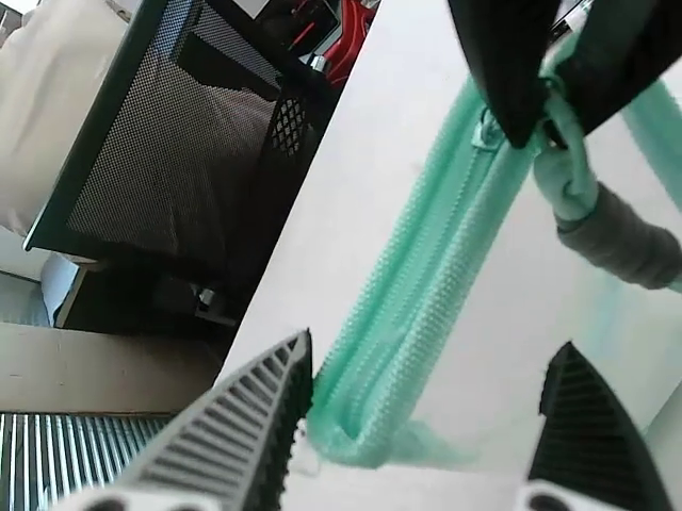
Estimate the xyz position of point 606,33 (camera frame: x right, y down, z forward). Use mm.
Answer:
(50, -43, 92)

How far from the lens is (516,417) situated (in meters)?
0.288

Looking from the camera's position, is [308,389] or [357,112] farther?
[357,112]

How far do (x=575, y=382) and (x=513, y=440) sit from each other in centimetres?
20.8

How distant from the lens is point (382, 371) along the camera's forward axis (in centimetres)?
12.4

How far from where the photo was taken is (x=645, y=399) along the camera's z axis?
24.3cm

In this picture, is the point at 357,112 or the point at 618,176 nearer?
the point at 618,176

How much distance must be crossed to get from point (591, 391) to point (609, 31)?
2.76 inches

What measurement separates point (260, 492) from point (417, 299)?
2.34 inches

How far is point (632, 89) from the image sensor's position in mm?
97

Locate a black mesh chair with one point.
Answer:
[181, 159]

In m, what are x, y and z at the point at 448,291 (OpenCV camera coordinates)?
(0.027, 0.009, 0.121)

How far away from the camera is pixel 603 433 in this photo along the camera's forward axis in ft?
0.285

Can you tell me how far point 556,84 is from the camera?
10.9 centimetres

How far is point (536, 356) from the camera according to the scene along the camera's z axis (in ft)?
0.949

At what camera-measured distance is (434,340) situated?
121 millimetres

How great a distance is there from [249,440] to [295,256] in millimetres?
399

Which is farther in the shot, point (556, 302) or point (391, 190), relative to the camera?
point (391, 190)
